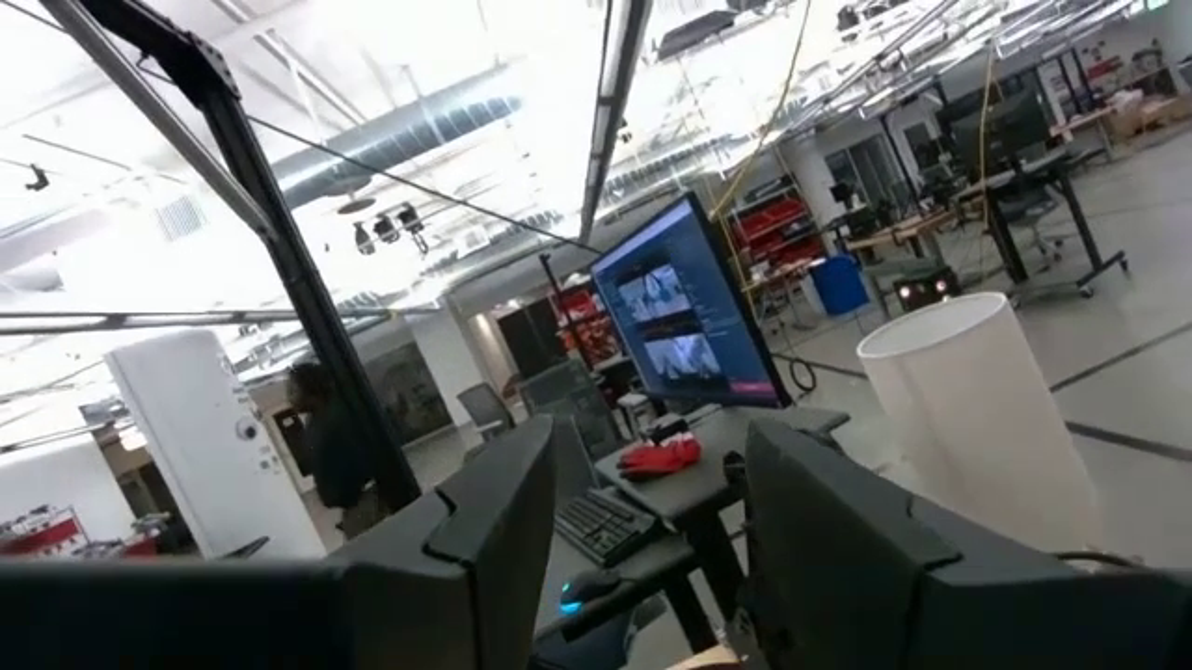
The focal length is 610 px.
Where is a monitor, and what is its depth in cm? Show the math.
Location: (663, 281)
Edges: (642, 226), (723, 404)
Span in the image = √((723 - 642)² + (404 - 226)²) = 196 px
Actual span ≈ 41.9 cm
Distance from the camera = focal length × actual span / span in the image = 610 × 41.9 / 196 = 130.4 cm
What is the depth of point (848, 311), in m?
6.433
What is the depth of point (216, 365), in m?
4.341
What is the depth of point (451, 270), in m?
5.445
